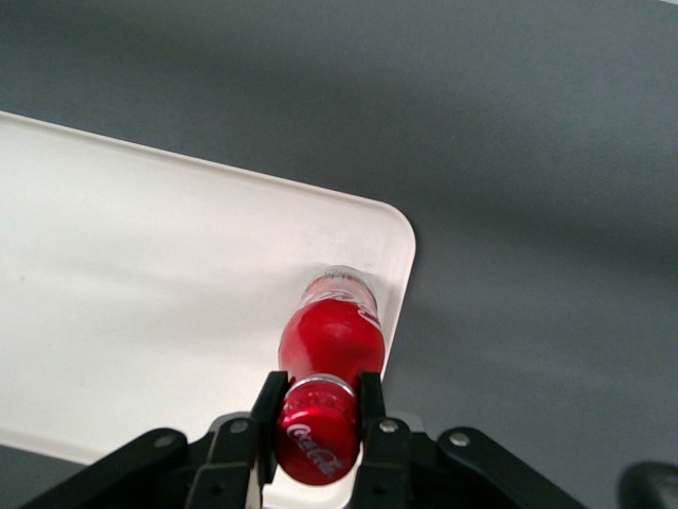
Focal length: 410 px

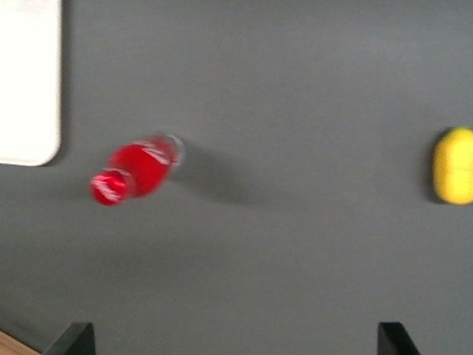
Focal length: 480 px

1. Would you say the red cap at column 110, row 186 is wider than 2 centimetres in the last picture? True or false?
True.
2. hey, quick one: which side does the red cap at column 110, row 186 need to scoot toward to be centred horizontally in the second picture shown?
right
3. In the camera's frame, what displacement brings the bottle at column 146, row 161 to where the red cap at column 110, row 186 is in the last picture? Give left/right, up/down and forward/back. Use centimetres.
left 1.5; down 2.1; back 5.9
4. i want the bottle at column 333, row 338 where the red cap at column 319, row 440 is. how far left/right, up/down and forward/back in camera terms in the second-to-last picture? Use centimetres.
left 0.3; down 1.9; back 5.3
